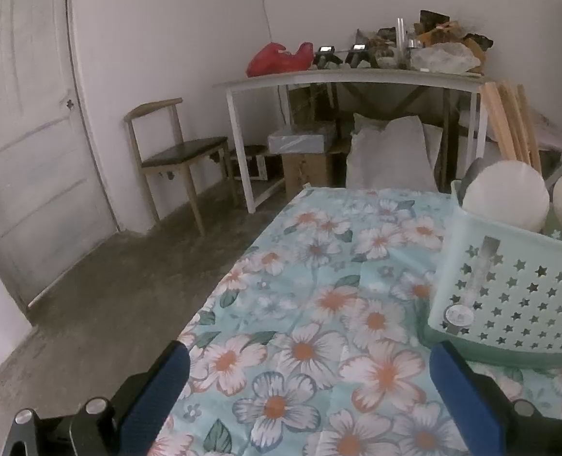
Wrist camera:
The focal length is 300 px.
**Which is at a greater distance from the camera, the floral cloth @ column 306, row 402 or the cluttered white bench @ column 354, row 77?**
the cluttered white bench

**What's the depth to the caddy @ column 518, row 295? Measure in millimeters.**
163 millimetres

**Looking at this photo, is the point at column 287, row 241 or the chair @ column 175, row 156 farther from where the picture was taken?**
the chair @ column 175, row 156

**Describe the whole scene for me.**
A table with a flowered blue cover fills the foreground, with a pale green plastic basket of utensils on its right side. Behind it, a white table is piled with assorted items, including a red bag, and has boxes and sacks beneath it. A wooden chair with a dark seat stands against the wall, near a white door on the left.

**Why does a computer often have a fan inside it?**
The fan moves air over the hot parts to keep them from overheating.

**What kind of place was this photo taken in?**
A plain indoor room with white walls

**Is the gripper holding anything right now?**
No, its fingers are open with nothing between them.

